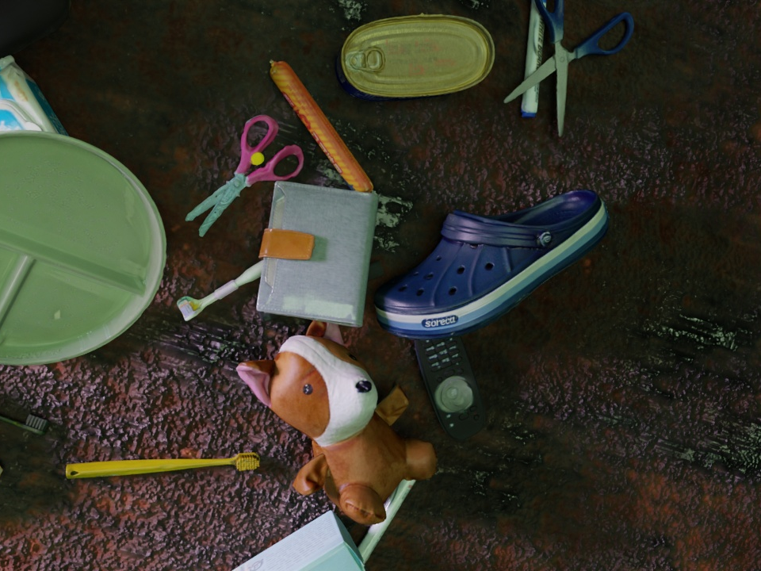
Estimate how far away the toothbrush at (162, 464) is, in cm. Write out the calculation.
Opposite edges: (65, 472), (260, 460)
Real size across the view ≈ 19.4 cm
Size in the image = √((260 - 65)² + (472 - 460)²) = 195 px
Focal length ≈ 730 px
Distance = focal length × real size / size in the image = 730 × 19.4 / 195 = 72.6 cm
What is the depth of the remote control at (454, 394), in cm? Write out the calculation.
Opposite edges: (434, 339), (467, 438)
Real size across the view ≈ 10.9 cm
Size in the image = √((467 - 434)² + (438 - 339)²) = 104 px
Distance = focal length × real size / size in the image = 730 × 10.9 / 104 = 76.5 cm
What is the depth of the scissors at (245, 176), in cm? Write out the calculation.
Opposite edges: (199, 235), (297, 145)
Real size across the view ≈ 13.0 cm
Size in the image = √((297 - 199)² + (235 - 145)²) = 133 px
Distance = focal length × real size / size in the image = 730 × 13.0 / 133 = 71.4 cm
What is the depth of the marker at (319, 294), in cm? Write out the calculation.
Opposite edges: (258, 288), (367, 288)
Real size across the view ≈ 10.9 cm
Size in the image = 367 - 258 = 109 px
Distance = focal length × real size / size in the image = 730 × 10.9 / 109 = 73.0 cm
